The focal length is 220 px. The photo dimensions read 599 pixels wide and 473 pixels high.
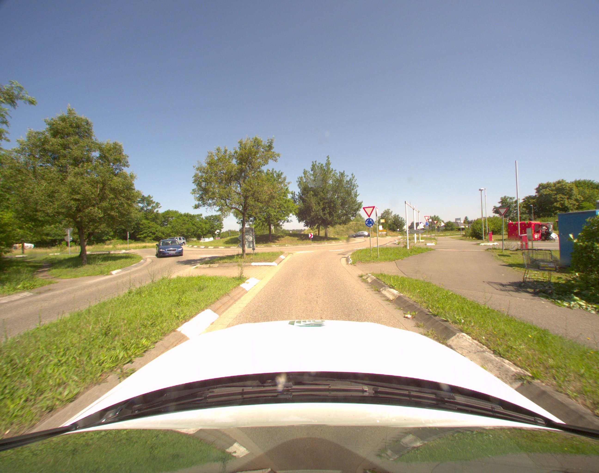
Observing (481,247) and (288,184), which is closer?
(288,184)

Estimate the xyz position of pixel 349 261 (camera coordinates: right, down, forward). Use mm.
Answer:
(2451, 1373, 12026)

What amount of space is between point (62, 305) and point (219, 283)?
12.0 ft

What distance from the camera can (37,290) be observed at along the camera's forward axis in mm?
7763

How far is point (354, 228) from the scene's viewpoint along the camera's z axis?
62327mm

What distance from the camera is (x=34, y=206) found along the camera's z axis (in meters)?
12.9

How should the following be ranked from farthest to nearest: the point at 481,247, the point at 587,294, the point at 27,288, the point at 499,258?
1. the point at 481,247
2. the point at 499,258
3. the point at 27,288
4. the point at 587,294

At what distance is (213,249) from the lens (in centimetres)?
2457

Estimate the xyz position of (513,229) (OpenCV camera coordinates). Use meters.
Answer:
(24.60, -0.66, 26.24)

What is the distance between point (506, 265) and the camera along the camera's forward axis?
10117 mm

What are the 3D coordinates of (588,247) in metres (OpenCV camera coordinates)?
(7.19, 0.30, 5.66)

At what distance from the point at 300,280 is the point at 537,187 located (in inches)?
2989

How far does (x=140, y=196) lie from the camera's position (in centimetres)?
1426

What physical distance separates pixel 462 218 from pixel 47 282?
46421mm

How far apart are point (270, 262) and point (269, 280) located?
3.97 m

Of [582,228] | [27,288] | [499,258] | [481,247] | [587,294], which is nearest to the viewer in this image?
[587,294]

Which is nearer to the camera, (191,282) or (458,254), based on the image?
(191,282)

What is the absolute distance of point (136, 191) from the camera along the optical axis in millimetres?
14379

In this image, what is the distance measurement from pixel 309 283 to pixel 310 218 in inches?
892

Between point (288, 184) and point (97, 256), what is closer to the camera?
point (288, 184)

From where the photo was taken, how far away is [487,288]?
6.49 meters

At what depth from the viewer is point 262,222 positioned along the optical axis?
24.9 m

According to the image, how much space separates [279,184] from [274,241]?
16207 mm
